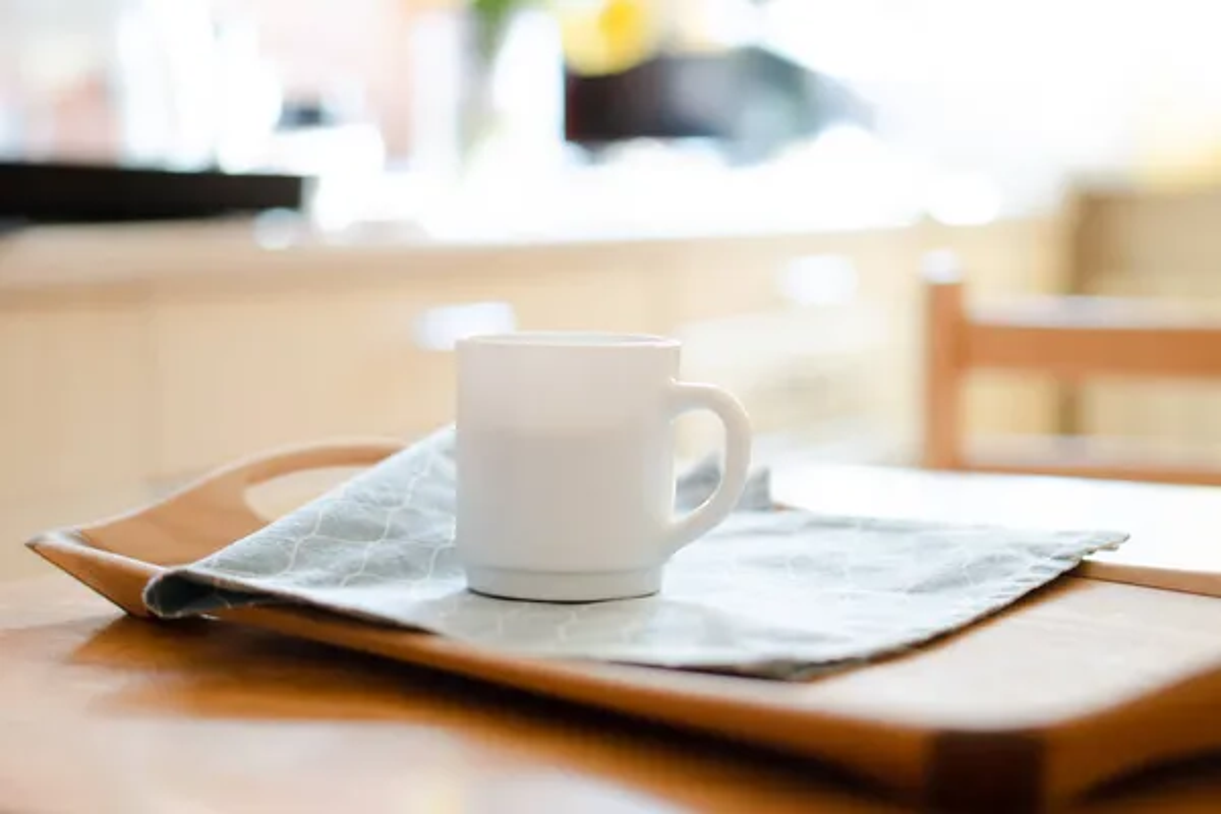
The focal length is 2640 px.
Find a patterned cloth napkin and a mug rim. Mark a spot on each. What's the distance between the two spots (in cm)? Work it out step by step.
Patterned cloth napkin: pixel (699, 607), depth ≈ 94.3 cm
Mug rim: pixel (570, 340), depth ≈ 102.4 cm
Gap in the image plane ≈ 10.8 cm
Depth gap = 102.4 - 94.3 = 8.1 cm
Total distance = √(gap in the image plane² + depth gap²) = √(10.8² + 8.1²) = 13.5 cm
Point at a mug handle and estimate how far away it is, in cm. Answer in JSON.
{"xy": [731, 460], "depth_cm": 99.0}
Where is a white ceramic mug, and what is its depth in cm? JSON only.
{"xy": [578, 462], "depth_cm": 96.1}
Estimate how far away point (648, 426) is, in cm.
97.1
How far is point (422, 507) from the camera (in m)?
1.06
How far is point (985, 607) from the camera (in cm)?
94.1
